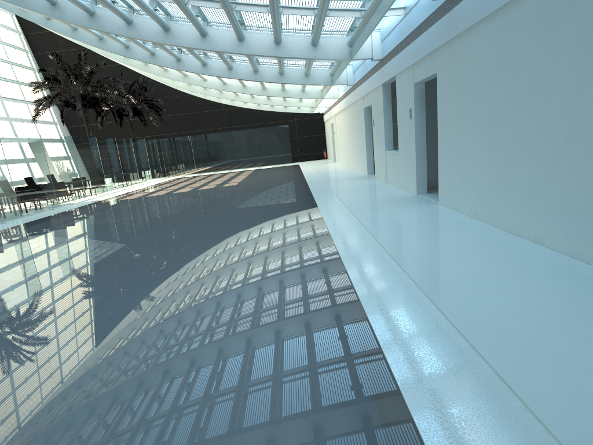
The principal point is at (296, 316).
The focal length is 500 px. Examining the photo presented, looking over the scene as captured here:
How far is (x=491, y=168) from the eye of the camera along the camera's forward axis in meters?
6.82

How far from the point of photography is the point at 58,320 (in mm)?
4987

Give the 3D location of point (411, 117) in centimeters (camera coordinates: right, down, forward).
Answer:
(248, -428, 1090)

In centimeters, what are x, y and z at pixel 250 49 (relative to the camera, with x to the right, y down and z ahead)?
(-120, -696, 1318)

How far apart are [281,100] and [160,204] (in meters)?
17.3

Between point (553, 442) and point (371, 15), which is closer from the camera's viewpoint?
point (553, 442)

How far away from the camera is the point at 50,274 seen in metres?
7.26

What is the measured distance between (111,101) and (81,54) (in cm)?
864

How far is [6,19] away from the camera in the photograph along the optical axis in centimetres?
3305

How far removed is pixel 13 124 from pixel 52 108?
6751 mm

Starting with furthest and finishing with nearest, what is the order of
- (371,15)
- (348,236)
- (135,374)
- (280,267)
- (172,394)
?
1. (371,15)
2. (348,236)
3. (280,267)
4. (135,374)
5. (172,394)

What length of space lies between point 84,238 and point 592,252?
30.6 ft

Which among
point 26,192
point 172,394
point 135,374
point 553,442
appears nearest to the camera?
point 553,442

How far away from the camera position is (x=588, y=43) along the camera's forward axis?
440 centimetres

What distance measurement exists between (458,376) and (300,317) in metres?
1.66

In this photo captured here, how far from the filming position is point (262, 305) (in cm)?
474

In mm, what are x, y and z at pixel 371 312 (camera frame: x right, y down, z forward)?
(629, -38, 4234)

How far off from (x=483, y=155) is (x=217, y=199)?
1045 centimetres

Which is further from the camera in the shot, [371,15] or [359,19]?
[359,19]

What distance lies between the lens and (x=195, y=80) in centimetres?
2447

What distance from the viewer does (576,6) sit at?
14.8 feet

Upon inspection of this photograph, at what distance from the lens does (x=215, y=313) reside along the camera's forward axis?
4659 mm

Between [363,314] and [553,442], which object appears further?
[363,314]
